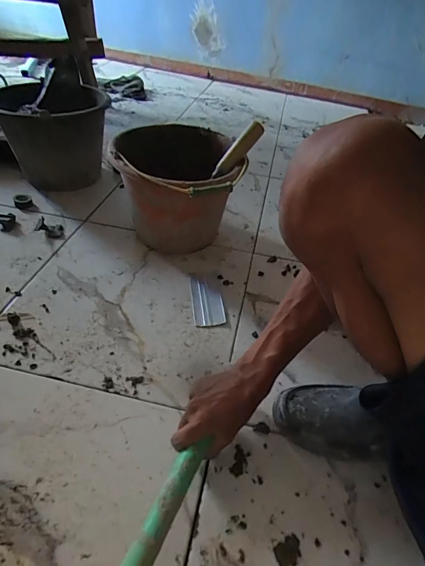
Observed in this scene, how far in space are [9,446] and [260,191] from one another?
83.2 cm

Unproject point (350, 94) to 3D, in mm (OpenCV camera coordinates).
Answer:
(656, -895, 1702)

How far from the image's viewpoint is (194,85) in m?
1.784

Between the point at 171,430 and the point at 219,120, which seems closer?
the point at 171,430

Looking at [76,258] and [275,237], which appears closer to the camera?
[76,258]

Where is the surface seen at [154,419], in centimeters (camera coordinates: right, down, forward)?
(-8.0, 18.7, 49.1)

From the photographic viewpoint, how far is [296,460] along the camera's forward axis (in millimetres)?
470

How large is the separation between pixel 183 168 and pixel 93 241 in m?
0.256

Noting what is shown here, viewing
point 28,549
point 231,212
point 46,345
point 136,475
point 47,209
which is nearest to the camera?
point 28,549

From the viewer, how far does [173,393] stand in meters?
0.524

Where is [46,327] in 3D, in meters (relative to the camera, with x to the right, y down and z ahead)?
(-0.274, 0.073, 0.590)

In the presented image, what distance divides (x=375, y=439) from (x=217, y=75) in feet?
6.548

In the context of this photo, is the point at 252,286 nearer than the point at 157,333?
No

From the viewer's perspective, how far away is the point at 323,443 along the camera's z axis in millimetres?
452

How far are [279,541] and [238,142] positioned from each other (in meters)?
0.622

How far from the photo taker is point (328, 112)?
1.633 meters

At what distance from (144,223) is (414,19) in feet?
4.930

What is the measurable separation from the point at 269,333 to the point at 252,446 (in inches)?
6.30

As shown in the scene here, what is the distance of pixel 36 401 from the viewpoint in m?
0.492

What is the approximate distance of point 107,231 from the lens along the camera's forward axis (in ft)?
2.623

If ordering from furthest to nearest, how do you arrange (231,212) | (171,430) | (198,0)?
1. (198,0)
2. (231,212)
3. (171,430)

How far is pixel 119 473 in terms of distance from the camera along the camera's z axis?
0.438m

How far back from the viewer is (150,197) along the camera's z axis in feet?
2.147
